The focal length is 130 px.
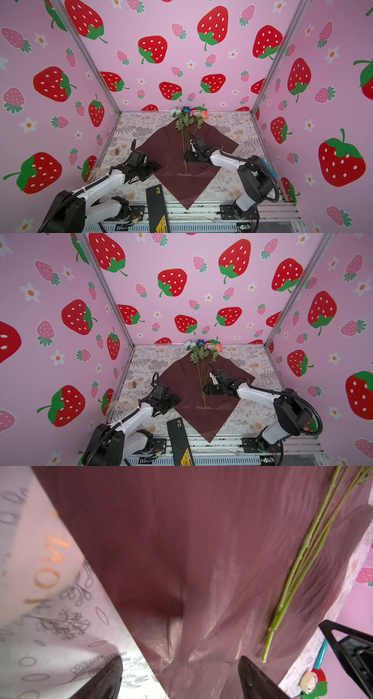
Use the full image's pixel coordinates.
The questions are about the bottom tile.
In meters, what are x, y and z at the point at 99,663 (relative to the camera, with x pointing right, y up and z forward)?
(-0.058, -0.050, 0.092)

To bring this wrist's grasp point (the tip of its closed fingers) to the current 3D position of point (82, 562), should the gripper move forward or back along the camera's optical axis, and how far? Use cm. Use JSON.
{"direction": "back", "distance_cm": 2.2}

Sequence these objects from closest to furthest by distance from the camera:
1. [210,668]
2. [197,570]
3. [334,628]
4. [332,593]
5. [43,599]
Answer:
[43,599]
[197,570]
[210,668]
[334,628]
[332,593]

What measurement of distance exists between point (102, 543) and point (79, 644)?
0.061m

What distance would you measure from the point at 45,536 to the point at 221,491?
114 mm

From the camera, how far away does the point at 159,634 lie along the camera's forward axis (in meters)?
0.110

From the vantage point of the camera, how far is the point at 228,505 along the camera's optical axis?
10.8cm

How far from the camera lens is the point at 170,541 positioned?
3.67 inches

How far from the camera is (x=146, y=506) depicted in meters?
0.080

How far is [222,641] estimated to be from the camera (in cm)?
16.0

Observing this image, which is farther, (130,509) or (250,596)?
(250,596)

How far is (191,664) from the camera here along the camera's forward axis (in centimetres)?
14.2

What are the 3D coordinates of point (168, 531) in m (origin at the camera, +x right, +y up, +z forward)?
(-0.009, 0.037, 0.091)

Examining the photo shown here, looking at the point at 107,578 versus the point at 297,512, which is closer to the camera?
the point at 107,578

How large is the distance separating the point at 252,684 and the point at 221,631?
78mm

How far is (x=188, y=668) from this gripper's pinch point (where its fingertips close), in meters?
0.057

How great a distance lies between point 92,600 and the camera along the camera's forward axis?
0.080m

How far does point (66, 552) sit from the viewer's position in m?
0.067

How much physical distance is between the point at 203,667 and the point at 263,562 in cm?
13.7

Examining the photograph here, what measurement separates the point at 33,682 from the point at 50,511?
91mm

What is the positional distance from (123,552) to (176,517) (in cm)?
4.2

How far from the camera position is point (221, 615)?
0.474ft

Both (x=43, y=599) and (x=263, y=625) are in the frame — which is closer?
(x=43, y=599)

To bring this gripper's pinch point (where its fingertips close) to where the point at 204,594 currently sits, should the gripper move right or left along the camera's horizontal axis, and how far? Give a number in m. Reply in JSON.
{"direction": "right", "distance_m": 0.022}

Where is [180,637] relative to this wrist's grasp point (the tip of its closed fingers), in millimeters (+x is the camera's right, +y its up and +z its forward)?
(0, 7, 29)

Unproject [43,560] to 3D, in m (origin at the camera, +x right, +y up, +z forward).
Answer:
(-0.068, 0.013, 0.064)

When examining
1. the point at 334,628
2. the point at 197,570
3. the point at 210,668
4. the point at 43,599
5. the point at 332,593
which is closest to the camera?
the point at 43,599
